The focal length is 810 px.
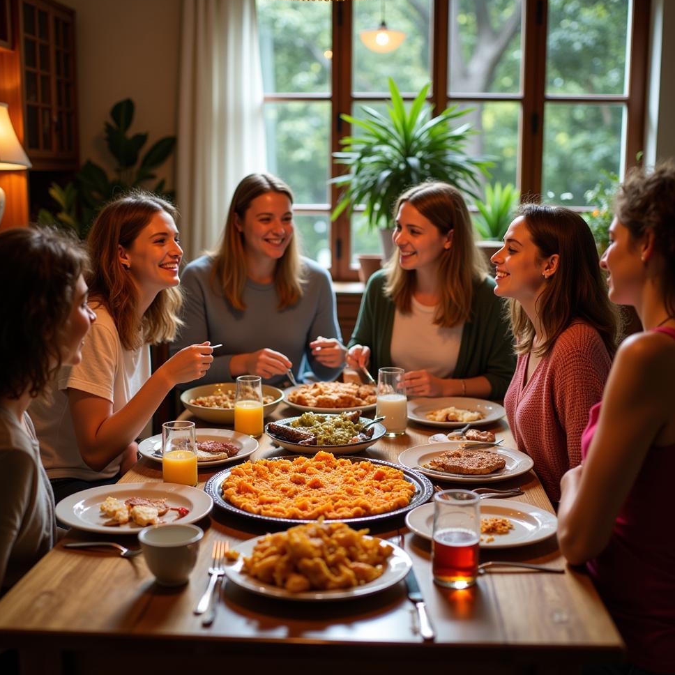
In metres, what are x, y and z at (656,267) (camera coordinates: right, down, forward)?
(0.52, -0.11, 1.33)

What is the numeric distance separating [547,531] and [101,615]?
774mm

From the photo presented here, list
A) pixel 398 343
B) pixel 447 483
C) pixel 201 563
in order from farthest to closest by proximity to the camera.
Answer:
pixel 398 343 → pixel 447 483 → pixel 201 563

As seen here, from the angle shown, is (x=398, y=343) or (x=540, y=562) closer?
(x=540, y=562)

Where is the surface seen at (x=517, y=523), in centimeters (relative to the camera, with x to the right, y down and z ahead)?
(34, 35, 152)

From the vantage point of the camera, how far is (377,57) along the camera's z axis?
15.2 ft

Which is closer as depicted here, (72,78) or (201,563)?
(201,563)

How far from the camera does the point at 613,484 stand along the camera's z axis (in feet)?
4.19

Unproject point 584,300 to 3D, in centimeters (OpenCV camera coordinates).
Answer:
(60, -9, 197)

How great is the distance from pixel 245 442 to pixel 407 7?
338cm

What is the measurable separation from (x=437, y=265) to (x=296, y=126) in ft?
7.25

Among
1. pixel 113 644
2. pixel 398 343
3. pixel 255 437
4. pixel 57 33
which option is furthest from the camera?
pixel 57 33

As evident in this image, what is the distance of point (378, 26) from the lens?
175 inches

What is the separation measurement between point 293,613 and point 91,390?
97 cm

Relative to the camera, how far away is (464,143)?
4763mm

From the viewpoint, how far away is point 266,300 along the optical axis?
304 cm

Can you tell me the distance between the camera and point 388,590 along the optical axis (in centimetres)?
128

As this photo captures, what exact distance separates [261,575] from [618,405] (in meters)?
0.61

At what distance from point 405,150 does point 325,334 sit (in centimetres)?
155

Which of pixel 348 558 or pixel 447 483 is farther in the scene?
pixel 447 483

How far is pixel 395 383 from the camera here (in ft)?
7.09

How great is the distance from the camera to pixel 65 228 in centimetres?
423

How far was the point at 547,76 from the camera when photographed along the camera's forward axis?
15.2 feet
